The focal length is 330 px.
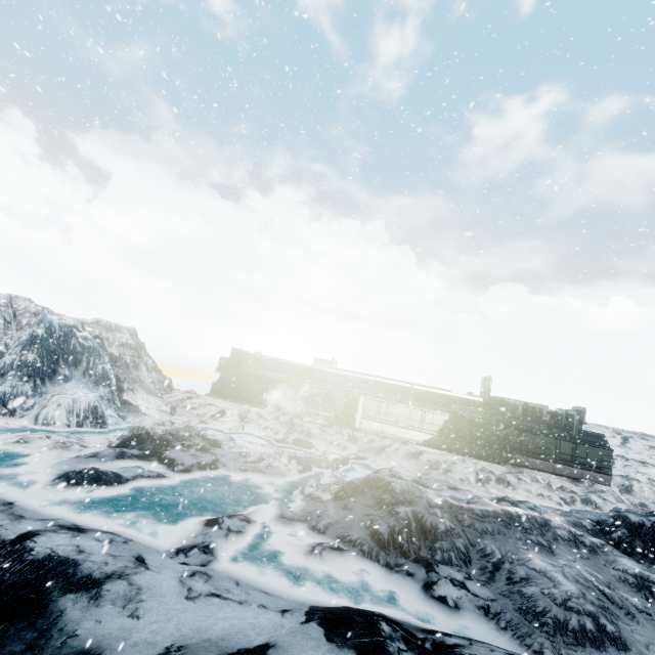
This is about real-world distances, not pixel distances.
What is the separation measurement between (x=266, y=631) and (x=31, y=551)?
4880mm

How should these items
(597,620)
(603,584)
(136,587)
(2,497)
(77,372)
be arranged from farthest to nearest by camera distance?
(77,372)
(603,584)
(2,497)
(597,620)
(136,587)

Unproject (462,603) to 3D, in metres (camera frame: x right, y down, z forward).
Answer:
(3.30, 6.76, 8.03)

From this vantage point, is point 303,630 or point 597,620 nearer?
point 303,630

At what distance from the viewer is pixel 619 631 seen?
7.73 meters

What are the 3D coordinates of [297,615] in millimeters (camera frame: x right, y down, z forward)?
(-582, 5556, 6316)

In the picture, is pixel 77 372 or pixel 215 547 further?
pixel 77 372

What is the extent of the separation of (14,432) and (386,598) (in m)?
16.3

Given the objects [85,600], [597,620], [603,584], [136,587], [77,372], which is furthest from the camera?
[77,372]

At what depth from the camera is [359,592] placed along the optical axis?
8.22 metres

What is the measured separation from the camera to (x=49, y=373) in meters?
18.9

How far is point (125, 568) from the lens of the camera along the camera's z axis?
652 centimetres

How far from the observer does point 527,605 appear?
7.88 metres

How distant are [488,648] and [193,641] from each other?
5004mm

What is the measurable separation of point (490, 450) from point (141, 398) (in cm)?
2608

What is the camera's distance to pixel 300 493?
522 inches

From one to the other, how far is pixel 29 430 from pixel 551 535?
70.8 feet

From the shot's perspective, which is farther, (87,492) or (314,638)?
(87,492)

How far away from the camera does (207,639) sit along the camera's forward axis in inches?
208

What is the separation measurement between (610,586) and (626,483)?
20.9m

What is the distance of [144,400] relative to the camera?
2308cm

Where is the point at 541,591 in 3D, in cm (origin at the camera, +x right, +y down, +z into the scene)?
(540, 663, 824)

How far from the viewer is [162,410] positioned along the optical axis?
22344 mm
